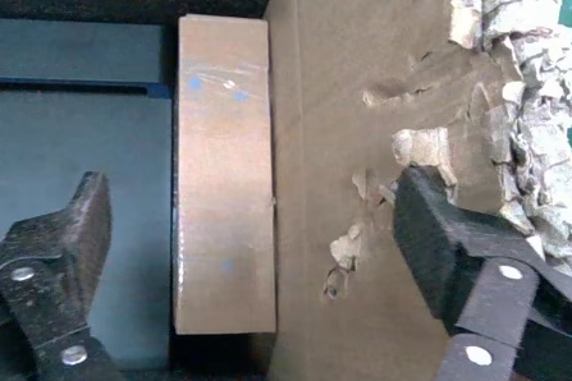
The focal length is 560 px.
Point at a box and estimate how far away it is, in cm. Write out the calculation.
Pixel: (223, 293)
Opposite edges: (225, 18), (225, 333)
Apparent span = 333 − 18 = 315 px
Physical span ≈ 18.4 cm
Depth = focal length × physical span ÷ apparent span = 560 × 18.4 ÷ 315 = 32.7 cm
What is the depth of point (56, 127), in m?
0.36
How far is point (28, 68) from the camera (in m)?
0.35
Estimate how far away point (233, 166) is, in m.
0.32
